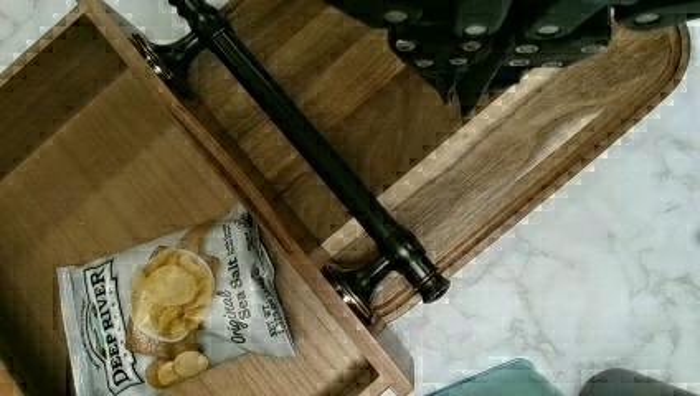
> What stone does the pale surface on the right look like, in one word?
Marble
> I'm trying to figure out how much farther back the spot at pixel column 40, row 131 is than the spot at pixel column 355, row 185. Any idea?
3.2 inches.
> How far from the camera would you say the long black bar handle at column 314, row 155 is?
15.0 inches.
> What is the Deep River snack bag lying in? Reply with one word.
Drawer
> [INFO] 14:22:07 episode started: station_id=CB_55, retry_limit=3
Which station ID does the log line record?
The log line records the station ID as CB_55.
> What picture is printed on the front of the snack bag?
It shows a white bowl filled with golden potato chips.
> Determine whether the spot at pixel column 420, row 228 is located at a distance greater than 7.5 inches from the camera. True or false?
True.
